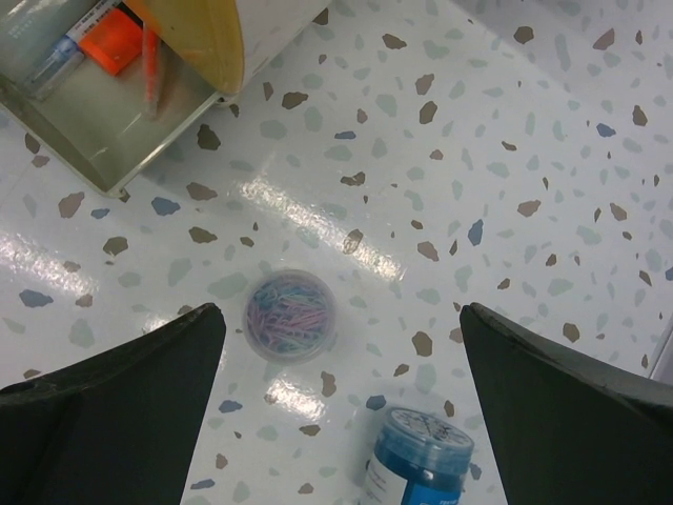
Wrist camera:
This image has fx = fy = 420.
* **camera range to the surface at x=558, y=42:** 35 centimetres
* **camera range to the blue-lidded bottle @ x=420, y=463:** 26 centimetres
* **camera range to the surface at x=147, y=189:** 28 centimetres
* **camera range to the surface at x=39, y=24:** 24 centimetres
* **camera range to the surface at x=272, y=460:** 30 centimetres
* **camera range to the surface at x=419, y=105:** 32 centimetres
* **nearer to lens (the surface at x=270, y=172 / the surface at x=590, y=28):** the surface at x=270, y=172
